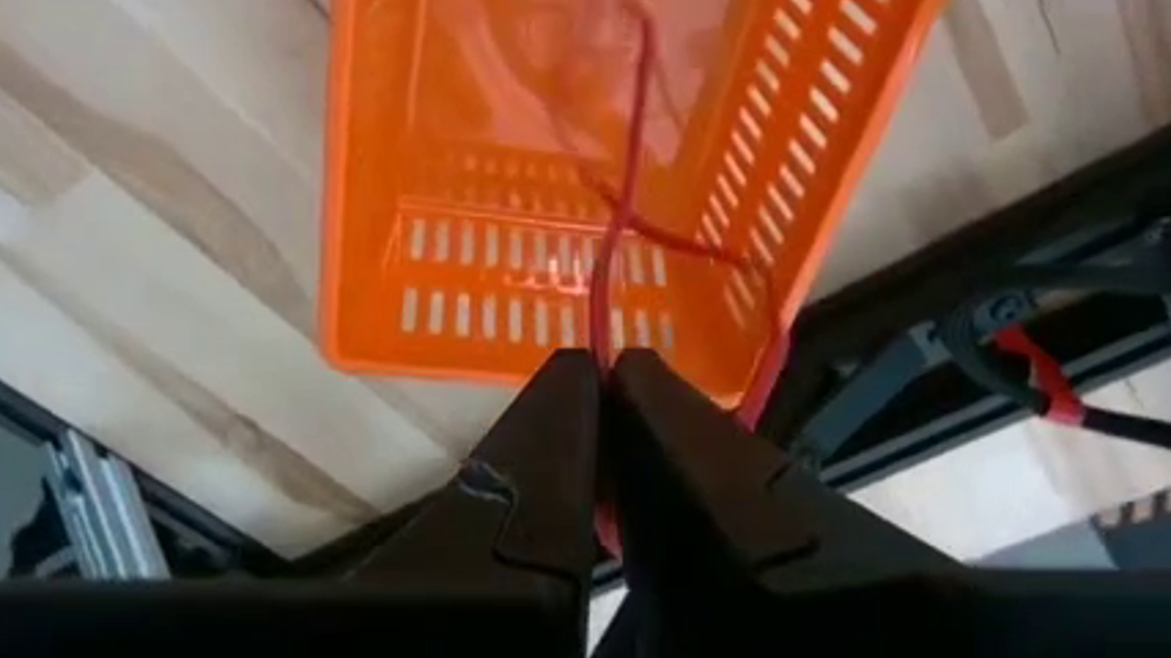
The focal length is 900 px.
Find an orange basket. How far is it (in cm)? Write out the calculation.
Location: (865, 6)
Endpoints: (329, 62), (898, 94)
Size in pixels = sqrt((898 - 329)**2 + (94 - 62)**2) = 570 px
Physical size ~ 11.4 cm
Depth = focal length * physical size / size in pixels = 900 * 11.4 / 570 = 18.0 cm
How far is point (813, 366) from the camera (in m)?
0.278
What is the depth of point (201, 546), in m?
0.355
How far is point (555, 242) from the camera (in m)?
0.265
